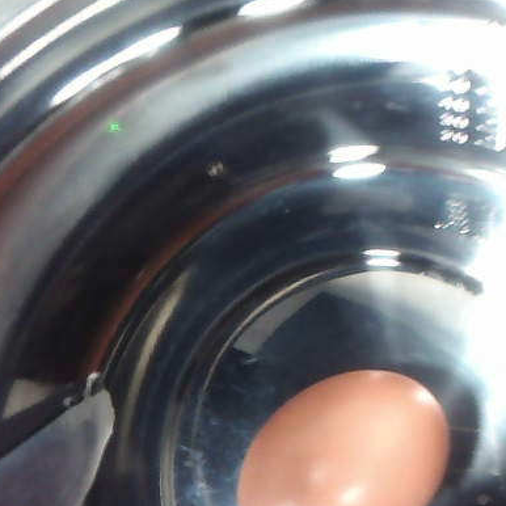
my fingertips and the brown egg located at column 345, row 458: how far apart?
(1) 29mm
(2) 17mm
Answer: 2
